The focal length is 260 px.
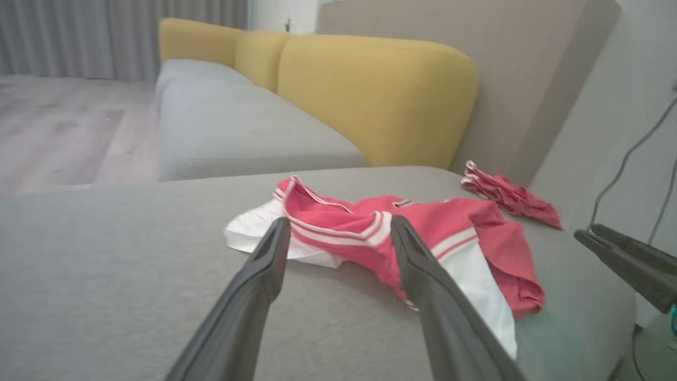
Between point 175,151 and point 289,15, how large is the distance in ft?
6.74

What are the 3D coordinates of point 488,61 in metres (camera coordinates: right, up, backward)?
(0.493, 0.461, -0.828)

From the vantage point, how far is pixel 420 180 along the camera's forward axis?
575 millimetres

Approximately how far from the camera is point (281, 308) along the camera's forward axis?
0.23 metres

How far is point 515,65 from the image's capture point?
2.505ft

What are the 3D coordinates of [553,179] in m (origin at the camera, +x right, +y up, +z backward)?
(0.792, 0.082, -0.928)

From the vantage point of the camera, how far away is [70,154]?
115.6 centimetres

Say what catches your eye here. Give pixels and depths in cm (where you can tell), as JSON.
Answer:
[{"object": "yellow backrest", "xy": [370, 90], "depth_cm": 85.8}, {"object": "cable", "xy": [629, 153]}]

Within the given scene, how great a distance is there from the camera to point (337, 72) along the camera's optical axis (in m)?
1.02

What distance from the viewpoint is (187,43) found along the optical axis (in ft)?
7.48

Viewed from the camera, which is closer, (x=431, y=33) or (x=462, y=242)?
(x=462, y=242)

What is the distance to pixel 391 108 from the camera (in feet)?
2.59

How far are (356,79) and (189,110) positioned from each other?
1.873 feet

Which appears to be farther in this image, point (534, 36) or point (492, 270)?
point (534, 36)

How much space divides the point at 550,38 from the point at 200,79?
1.47m

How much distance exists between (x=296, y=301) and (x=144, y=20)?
381.1cm

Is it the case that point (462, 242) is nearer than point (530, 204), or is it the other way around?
point (462, 242)

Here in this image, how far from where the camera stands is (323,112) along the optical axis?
112.4 centimetres
